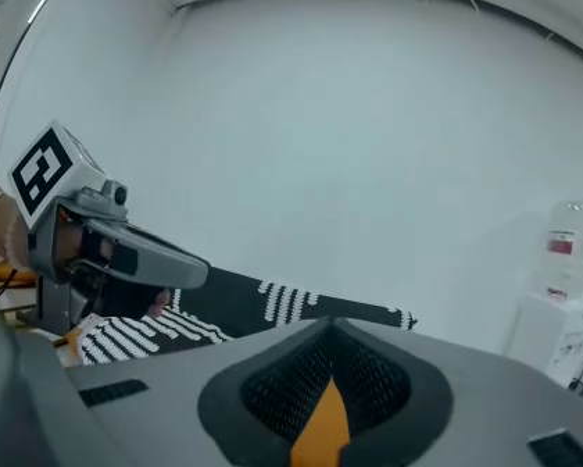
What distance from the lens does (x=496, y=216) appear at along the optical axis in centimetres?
79.3

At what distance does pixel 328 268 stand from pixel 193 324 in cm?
78.0

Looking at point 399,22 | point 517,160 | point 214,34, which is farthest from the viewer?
point 214,34

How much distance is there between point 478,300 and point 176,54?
9.296 feet

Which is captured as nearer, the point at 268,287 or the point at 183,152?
the point at 268,287

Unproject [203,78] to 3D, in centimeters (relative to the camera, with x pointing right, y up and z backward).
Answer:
(-69.9, 111.5, -130.5)

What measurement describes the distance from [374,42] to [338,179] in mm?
952

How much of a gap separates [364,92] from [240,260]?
1192 mm

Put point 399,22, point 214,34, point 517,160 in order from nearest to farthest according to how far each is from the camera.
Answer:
point 517,160
point 399,22
point 214,34

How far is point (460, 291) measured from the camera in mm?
873

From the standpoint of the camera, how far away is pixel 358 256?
102.4 centimetres

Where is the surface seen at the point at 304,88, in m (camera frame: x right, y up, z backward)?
(0.052, 0.858, -1.083)

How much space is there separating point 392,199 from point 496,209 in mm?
597

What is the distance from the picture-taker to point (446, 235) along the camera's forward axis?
2.913 ft

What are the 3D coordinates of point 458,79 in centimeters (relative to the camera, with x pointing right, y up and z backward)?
(95.4, 90.0, -79.9)

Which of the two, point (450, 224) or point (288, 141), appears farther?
point (288, 141)

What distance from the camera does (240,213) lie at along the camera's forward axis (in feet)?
3.988

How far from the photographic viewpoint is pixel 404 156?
3.064ft

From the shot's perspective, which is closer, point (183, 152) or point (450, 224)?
point (450, 224)

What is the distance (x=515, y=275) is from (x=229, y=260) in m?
1.641

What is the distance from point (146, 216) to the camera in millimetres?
1461

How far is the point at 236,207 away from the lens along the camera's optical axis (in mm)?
1223

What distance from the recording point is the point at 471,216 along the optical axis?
840mm
